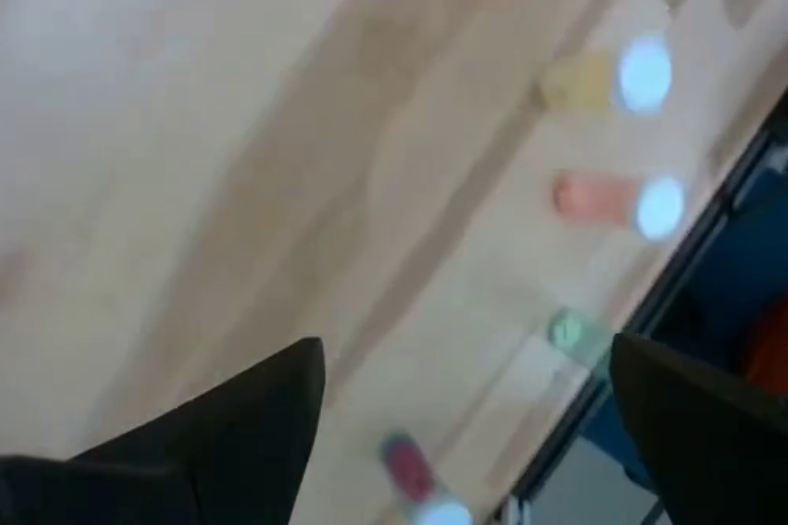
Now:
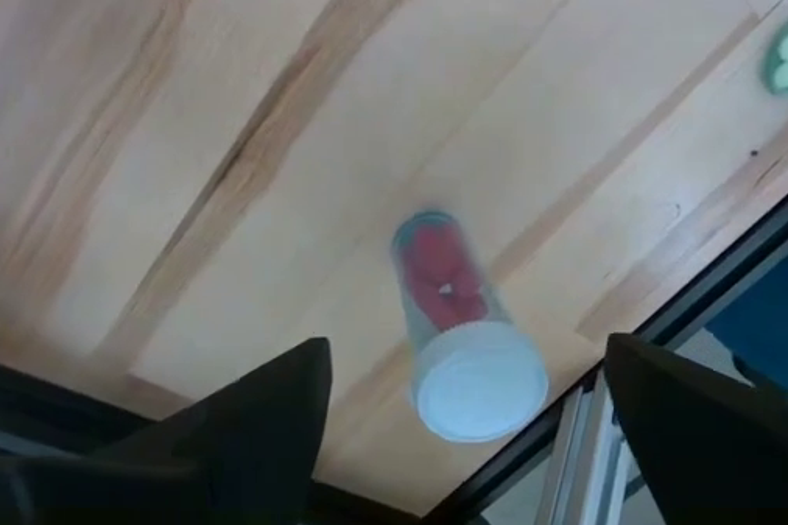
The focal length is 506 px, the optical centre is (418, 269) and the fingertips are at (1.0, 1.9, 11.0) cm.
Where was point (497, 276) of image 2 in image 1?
[436, 462]
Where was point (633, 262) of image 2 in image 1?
[515, 429]
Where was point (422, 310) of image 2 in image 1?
[403, 490]
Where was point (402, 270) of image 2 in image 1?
[387, 469]
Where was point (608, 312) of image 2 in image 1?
[502, 466]
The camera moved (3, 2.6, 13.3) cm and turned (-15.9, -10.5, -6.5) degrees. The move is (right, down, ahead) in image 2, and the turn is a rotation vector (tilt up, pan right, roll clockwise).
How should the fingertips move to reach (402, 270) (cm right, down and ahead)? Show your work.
Match in image 1: (387, 469)
Lens distortion: small
Corrected for the turn = (387, 469) rotated by (15.9, 10.5, 6.5) degrees = (466, 320)
Shift in x = 466 − 402 = 64 px
Pixels from centre = 466 − 418 = 48 px
Depth = (focal length × move right − pixels from centre × move ahead) / shift = (506 × 3 − 48 × 13.3) / 64 = (1518 − 638.4) / 64 = 879.6 / 64 = 13.7 cm
Right of the camera = (x − centre x) × depth / focal length = (402 − 418) × 13.7 / 506 = -0.4 cm
Down from the camera = (y − centre y) × depth / focal length = (270 − 269) × 13.7 / 506 = 0.0 cm
From the fingertips = (right, down, depth) − fingertips = (-0.4, 0.0, 13.7) − (1.0, 1.9, 11.0) = (-1.4, -1.9, 2.7) cm
Would the fingertips close on that exact spot? no
